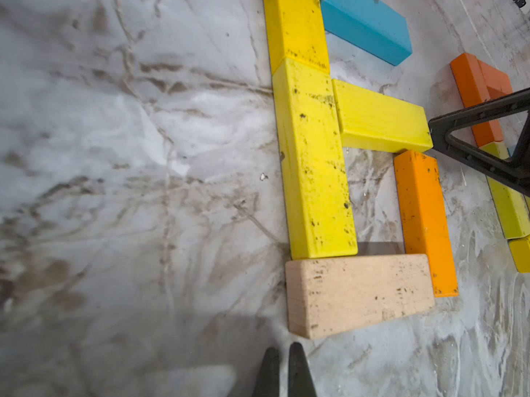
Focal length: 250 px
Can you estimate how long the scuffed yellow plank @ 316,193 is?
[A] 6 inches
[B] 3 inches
[B] 3 inches
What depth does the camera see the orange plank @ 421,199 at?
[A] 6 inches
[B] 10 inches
[A] 6 inches
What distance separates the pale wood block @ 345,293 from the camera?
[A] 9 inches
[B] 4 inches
[B] 4 inches
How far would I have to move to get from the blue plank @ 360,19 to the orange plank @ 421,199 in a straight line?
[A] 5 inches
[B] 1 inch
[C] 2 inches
[A] 5 inches
